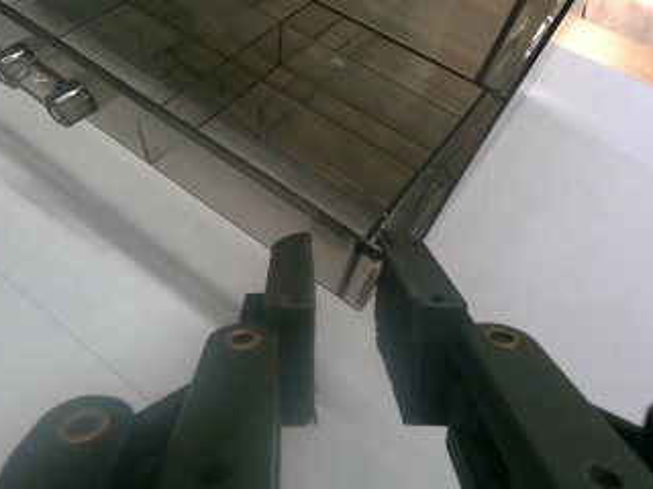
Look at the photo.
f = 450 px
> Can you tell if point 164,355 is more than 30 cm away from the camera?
Nope.
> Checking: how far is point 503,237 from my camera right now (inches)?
It's about 7.4 in away.
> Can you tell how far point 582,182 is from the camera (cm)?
About 21.4 cm from the camera.
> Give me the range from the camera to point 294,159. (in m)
Estimated at 0.195 m.
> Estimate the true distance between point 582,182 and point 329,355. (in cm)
approx 15.2 cm
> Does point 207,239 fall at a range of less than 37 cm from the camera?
Yep.
